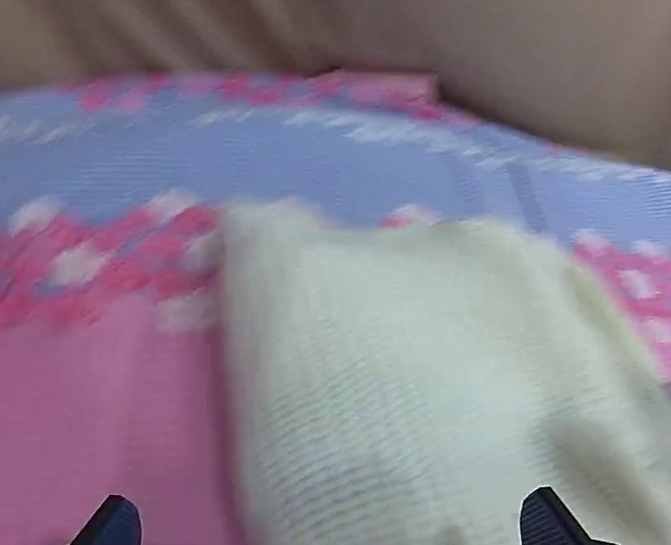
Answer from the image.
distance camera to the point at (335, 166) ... 16.7 inches.
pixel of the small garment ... (459, 426)
